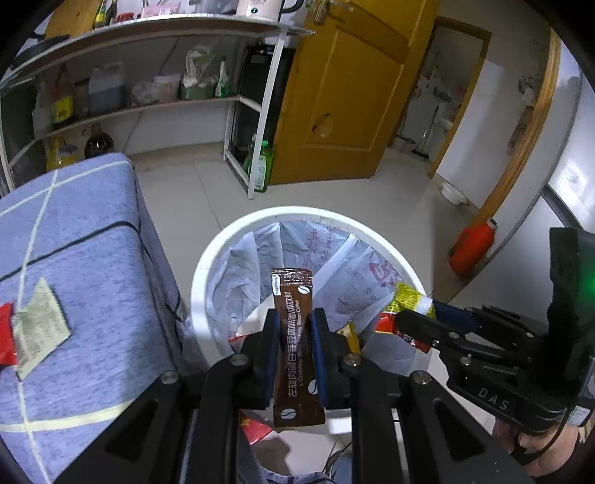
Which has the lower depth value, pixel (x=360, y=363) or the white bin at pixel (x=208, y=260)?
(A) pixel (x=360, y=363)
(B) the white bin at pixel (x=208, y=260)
A
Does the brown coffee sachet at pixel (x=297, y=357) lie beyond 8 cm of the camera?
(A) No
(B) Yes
B
